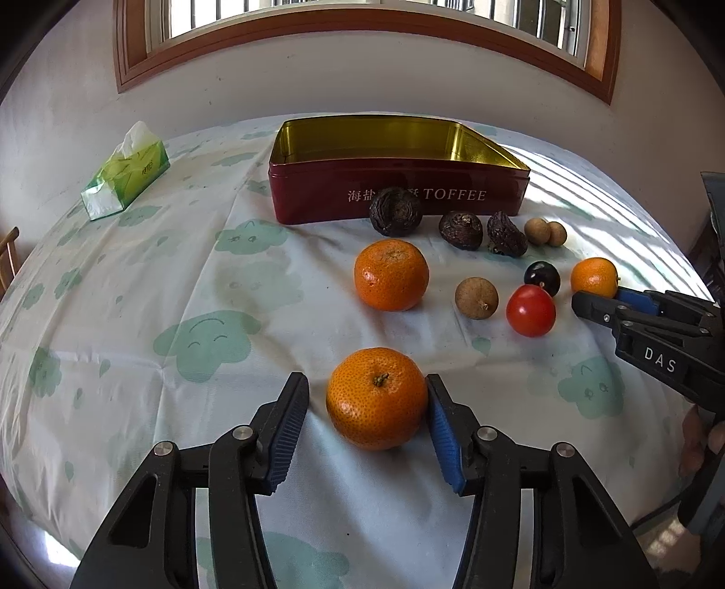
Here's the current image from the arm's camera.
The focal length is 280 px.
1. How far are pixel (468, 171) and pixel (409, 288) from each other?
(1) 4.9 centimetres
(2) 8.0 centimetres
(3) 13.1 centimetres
3
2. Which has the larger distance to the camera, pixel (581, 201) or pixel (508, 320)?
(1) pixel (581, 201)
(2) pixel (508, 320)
1
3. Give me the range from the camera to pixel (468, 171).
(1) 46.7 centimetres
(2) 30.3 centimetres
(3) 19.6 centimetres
3
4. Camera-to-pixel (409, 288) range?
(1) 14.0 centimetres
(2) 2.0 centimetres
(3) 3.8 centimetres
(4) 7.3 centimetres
1
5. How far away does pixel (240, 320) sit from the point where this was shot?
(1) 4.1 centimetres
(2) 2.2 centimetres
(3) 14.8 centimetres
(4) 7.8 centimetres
3
